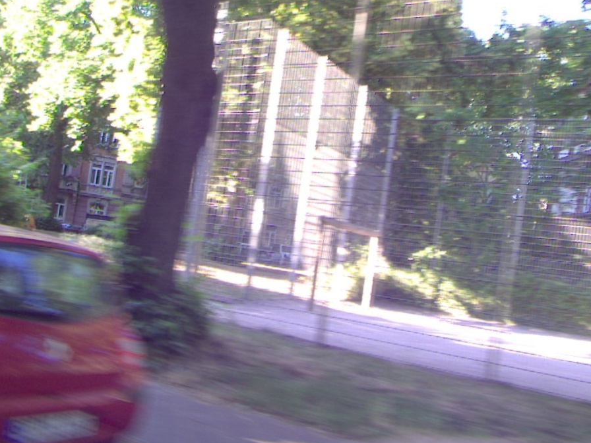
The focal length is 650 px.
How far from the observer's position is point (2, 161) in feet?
52.5

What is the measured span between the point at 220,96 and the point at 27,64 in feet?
93.2

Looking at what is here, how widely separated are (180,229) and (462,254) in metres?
14.5

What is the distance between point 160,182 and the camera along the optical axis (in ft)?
24.1

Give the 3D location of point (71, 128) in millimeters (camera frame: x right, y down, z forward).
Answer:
(-11180, -4454, 32727)

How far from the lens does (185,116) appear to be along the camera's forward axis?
7.05 m

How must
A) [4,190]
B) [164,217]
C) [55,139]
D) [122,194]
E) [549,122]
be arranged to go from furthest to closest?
1. [122,194]
2. [55,139]
3. [4,190]
4. [549,122]
5. [164,217]

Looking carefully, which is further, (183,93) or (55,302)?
(183,93)

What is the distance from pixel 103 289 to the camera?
13.2ft

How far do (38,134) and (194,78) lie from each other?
92.6ft

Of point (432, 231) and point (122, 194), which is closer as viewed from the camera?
point (432, 231)

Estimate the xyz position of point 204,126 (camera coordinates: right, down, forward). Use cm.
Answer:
(-100, -101, 720)

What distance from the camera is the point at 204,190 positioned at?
10.9 meters

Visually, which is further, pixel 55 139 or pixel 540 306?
pixel 55 139

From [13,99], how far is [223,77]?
33.2 metres

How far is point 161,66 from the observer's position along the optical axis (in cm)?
693

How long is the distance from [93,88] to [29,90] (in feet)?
24.9

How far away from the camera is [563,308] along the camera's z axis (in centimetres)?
1857

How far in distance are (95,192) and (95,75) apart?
36936 millimetres

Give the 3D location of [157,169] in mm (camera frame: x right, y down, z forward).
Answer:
(-1532, -561, 7305)

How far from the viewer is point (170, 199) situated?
736cm

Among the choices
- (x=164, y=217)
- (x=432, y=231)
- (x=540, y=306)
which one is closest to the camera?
(x=164, y=217)

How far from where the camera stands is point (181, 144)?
715cm
